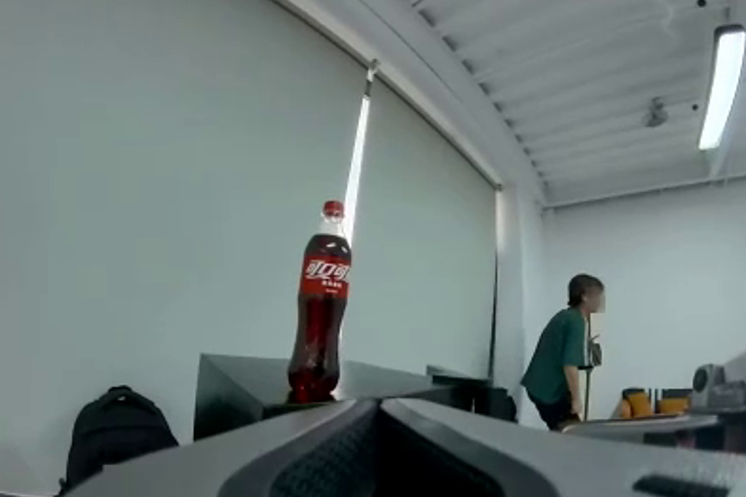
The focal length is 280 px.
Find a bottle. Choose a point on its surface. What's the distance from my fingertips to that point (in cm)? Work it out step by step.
Where the fingertips would meet: pixel (400, 395), depth ~ 11.0 cm
Bottle: pixel (323, 304), depth ~ 32.7 cm
Ahead = object depth - fingertip depth = 32.7 - 11.0 = 21.7 cm
Right of the fingertips ~ -7.5 cm
Down from the fingertips ~ -0.6 cm
Distance = sqrt(ahead**2 + right**2 + down**2) = sqrt(21.7**2 + (-7.5)**2 + (-0.6)**2) = 23.0 cm
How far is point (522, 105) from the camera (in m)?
2.097
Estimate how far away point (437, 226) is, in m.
1.869
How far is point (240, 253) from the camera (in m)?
0.921
